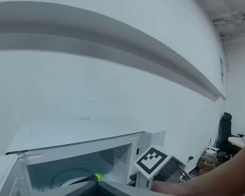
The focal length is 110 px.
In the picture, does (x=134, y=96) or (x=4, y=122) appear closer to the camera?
(x=4, y=122)

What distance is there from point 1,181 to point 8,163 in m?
0.042

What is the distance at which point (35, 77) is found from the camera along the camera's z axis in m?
0.442

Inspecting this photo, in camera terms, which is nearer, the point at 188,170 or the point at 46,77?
the point at 46,77

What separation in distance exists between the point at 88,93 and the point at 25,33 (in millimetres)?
465

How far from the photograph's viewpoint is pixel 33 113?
0.424 meters

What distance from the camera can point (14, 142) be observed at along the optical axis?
0.148 m

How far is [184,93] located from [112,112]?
0.998 metres

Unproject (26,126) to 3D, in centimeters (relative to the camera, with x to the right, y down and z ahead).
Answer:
(-44.8, 11.3, 39.3)

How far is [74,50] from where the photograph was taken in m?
0.569

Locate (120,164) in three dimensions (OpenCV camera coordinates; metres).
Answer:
(0.001, 0.232, 0.351)

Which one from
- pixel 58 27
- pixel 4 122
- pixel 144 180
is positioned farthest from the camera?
pixel 58 27

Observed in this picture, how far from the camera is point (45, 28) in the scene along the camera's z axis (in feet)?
1.570

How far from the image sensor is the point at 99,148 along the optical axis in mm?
234

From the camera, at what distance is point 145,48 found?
2.751ft

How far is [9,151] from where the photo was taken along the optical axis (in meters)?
0.109

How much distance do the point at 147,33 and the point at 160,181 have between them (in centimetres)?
72.9

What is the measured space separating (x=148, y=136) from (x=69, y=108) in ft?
1.356

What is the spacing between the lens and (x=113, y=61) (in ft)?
2.343

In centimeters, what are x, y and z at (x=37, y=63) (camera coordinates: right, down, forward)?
(-39.2, -19.1, 45.2)

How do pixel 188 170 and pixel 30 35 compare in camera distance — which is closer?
pixel 30 35

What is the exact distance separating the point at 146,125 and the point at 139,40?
61.2 centimetres

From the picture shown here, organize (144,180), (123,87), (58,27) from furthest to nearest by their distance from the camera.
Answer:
1. (123,87)
2. (58,27)
3. (144,180)
